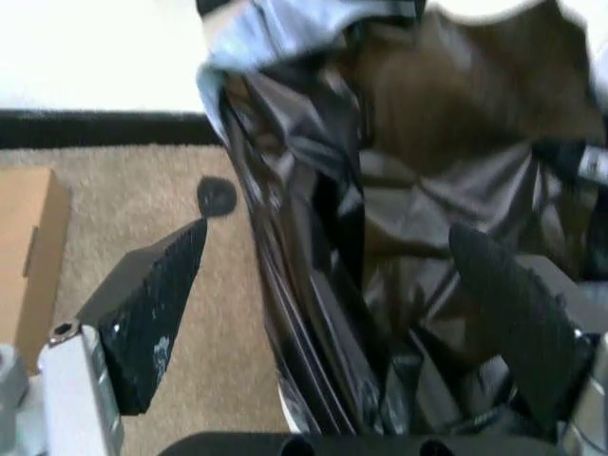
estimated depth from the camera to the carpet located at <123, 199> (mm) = 454
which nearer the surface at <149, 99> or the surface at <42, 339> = surface at <42, 339>
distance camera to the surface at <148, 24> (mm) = 381
